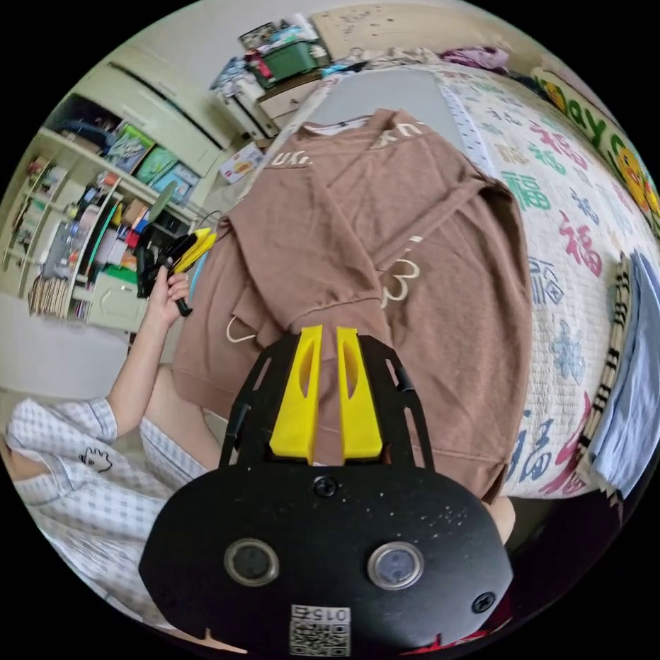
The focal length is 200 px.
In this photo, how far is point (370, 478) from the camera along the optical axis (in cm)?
4.5

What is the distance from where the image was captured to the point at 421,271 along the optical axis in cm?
22.5

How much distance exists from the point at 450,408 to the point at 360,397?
0.169m

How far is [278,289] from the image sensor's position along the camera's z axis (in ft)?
0.860

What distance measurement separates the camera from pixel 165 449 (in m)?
0.275

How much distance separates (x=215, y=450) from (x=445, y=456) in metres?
0.403

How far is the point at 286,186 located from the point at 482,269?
0.395 m

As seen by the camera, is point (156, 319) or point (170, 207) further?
point (170, 207)

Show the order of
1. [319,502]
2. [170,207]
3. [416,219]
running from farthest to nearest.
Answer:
[170,207] → [416,219] → [319,502]

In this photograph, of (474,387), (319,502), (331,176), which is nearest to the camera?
(319,502)

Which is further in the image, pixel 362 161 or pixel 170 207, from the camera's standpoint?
pixel 170 207

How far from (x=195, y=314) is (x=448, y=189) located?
50.6 cm

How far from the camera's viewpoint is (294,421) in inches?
2.62

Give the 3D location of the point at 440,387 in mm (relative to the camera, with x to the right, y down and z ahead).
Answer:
(120, 62, 191)

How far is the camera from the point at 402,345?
0.213 meters

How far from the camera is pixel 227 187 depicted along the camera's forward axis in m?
1.384

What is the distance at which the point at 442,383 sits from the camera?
0.628 ft

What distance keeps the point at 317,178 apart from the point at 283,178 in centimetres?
9.8

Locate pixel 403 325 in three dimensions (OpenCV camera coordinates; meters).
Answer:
(0.084, -0.005, 0.219)

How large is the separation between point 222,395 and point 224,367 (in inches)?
1.81

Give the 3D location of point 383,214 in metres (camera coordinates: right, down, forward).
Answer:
(0.078, -0.167, 0.256)

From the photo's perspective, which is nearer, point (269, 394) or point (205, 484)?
point (205, 484)

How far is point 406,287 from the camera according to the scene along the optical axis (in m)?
0.226
